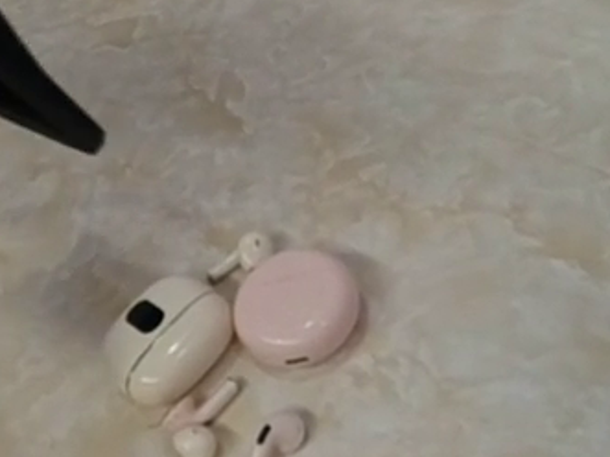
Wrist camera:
[request] Swinging the camera to the left, is the charging case located at 170,336 lost from view earlier or later than the middle of the current shot?
[reply] later
[request] If the goal is to get the charging case located at 170,336 farther from the photo's vertical midline, should I tap its left or right side?
[reply] right
